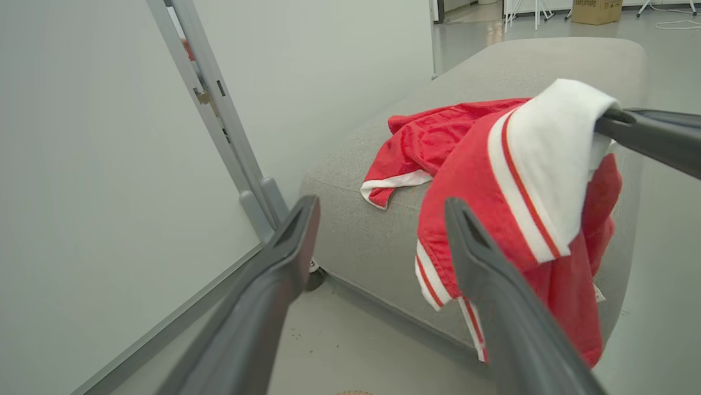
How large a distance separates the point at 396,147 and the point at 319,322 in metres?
0.450

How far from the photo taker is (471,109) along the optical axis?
0.488 metres

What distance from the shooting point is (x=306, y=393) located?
599 millimetres

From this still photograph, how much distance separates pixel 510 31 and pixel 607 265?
3493 millimetres

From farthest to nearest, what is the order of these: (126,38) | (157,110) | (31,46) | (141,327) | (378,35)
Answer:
(378,35) → (141,327) → (157,110) → (126,38) → (31,46)

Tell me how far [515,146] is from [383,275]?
40.4 centimetres

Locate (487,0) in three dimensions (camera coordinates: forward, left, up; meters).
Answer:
(4.399, -2.017, 2.914)

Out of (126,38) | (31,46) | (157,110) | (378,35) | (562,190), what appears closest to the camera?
(562,190)

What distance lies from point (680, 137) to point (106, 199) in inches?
30.21

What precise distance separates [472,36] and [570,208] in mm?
3634

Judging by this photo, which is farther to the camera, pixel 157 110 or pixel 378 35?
pixel 378 35

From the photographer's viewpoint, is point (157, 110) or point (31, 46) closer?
point (31, 46)

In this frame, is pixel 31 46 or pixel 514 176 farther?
pixel 31 46

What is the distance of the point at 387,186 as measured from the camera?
0.479m

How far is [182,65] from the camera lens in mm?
647

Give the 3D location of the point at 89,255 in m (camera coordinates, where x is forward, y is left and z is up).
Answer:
(0.602, 0.481, -0.107)

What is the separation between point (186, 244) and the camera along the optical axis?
73.3 centimetres

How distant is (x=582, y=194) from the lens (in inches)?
5.99

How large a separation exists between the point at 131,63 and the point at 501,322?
72.5 centimetres

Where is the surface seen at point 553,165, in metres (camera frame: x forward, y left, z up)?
(0.157, -0.106, 0.017)

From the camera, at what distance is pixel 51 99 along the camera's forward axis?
51.3 cm

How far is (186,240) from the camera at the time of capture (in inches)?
28.89

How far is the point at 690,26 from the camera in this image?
1980mm
